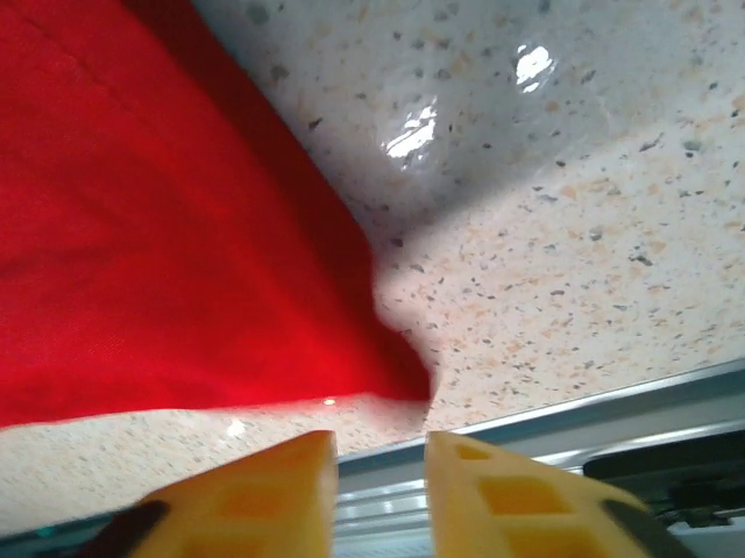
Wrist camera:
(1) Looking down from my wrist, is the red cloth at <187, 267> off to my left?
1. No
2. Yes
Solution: 2
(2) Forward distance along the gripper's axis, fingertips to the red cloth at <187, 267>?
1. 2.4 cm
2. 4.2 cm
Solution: 2
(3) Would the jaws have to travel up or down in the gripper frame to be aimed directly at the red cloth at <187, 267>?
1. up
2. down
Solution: 1
